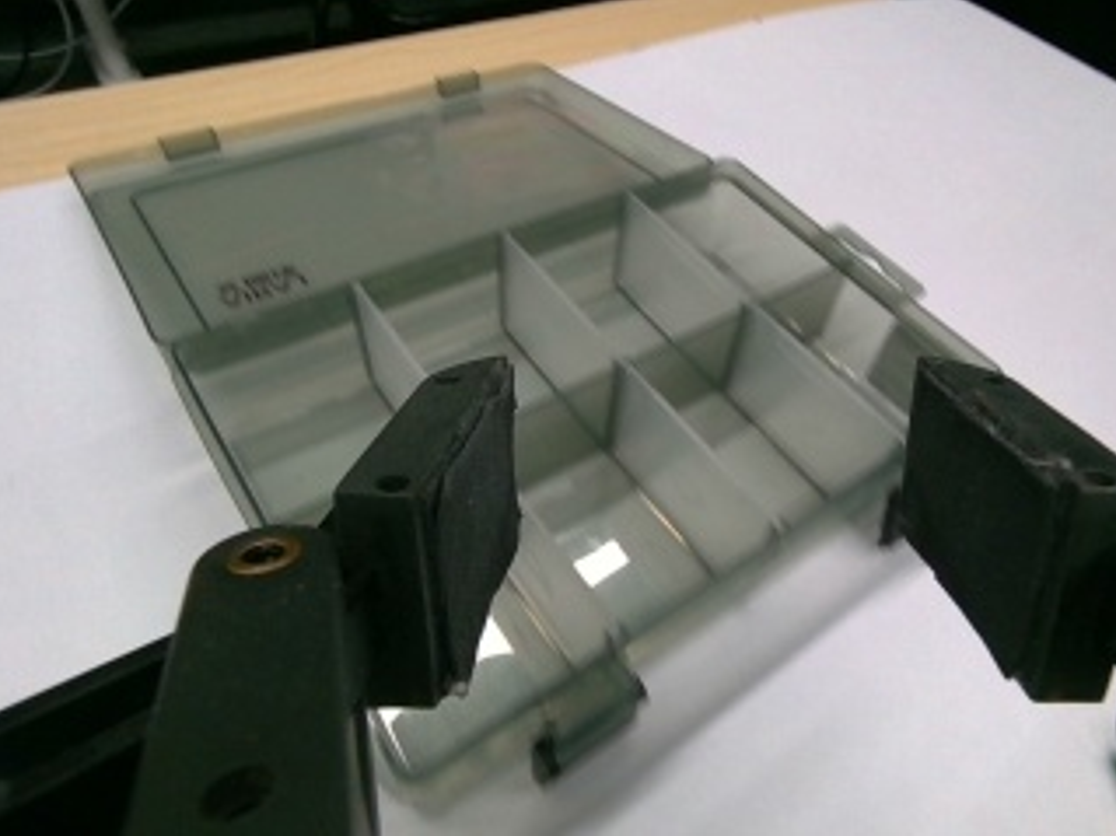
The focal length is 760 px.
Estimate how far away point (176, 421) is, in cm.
22.5
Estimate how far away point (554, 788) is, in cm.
17.4
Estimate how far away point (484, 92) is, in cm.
34.6
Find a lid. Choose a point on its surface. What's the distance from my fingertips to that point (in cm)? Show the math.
Where the fingertips would meet: pixel (732, 429), depth ~ 11.2 cm
Lid: pixel (264, 215), depth ~ 26.6 cm
Forward = object depth - fingertip depth = 26.6 - 11.2 = 15.4 cm
Right of the fingertips ~ -15.1 cm
Down from the fingertips ~ -7.3 cm
Distance = sqrt(forward**2 + right**2 + down**2) = sqrt(15.4**2 + (-15.1)**2 + (-7.3)**2) = 22.8 cm
